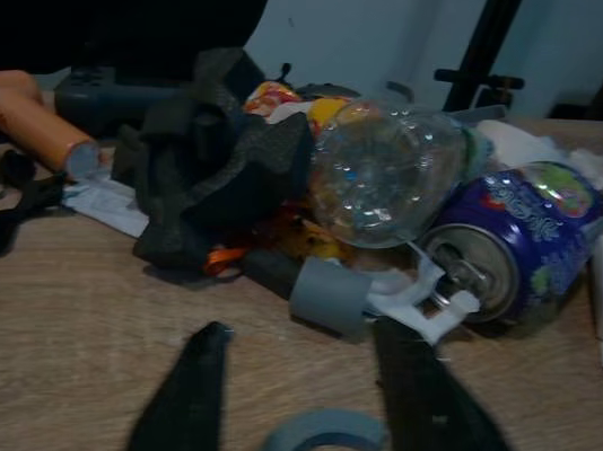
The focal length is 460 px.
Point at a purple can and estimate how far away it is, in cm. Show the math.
Position in the image: (512, 239)
Edge pixels: (486, 175), (555, 300)
Size in the image = sqrt((555 - 486)**2 + (300 - 175)**2) = 143 px
Real size ~ 6.7 cm
Depth = focal length * real size / size in the image = 460 * 6.7 / 143 = 21.6 cm
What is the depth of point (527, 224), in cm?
20.9
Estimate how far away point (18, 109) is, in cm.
28.7
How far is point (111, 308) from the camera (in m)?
0.21
